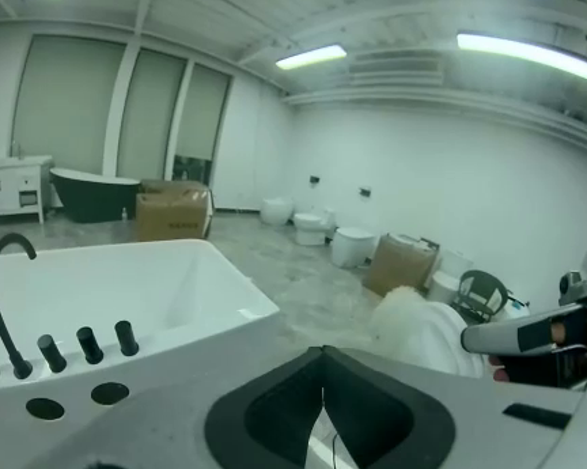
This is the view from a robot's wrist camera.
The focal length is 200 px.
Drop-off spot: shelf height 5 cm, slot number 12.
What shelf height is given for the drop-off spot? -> The shelf height given for the drop-off spot is 5 cm.
Work out whether the bathtub at [166, 292] or pixel [480, 124] is the more distant one. Format: JSON -> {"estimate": "pixel [480, 124]"}
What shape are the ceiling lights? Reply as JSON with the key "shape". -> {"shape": "long rectangle"}
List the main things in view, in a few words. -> Bathtubs, toilets, cardboard boxes, a chair, a white cabinet, ceiling lights
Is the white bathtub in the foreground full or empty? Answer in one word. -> Empty
What's the depth to pixel [449, 245] (m)? No need to be exact. Format: JSON -> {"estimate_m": 2.3}
